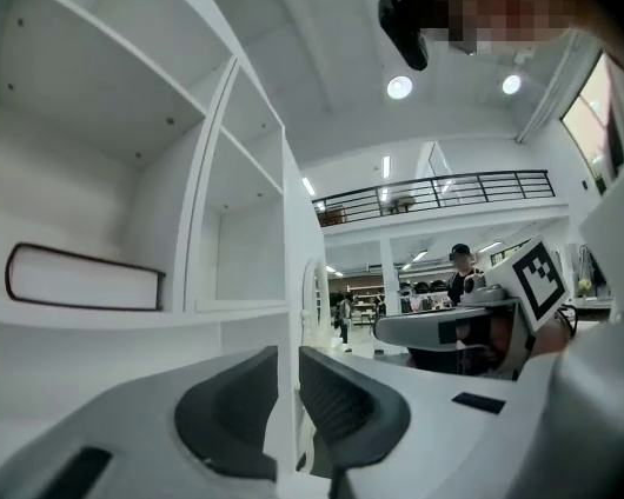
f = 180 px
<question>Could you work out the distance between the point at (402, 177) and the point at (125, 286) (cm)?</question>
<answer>582 centimeters</answer>
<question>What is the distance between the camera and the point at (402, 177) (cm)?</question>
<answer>477 centimeters</answer>
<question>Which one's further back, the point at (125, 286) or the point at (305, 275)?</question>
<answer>the point at (305, 275)</answer>
